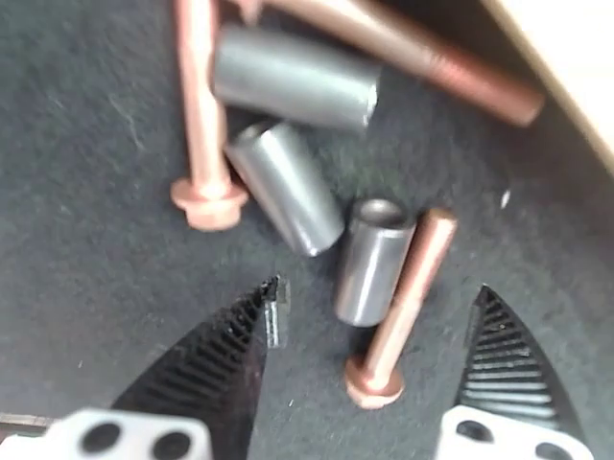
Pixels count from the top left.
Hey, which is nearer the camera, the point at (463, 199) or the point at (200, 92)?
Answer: The closer one is the point at (200, 92).
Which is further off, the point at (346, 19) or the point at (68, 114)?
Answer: Probably the point at (68, 114).
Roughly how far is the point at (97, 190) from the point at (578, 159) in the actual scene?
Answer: They're about 137 mm apart.
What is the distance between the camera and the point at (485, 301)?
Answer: Close to 116 mm.
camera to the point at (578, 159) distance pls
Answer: Estimated at 117 mm.
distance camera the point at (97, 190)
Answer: Its depth is about 132 mm.
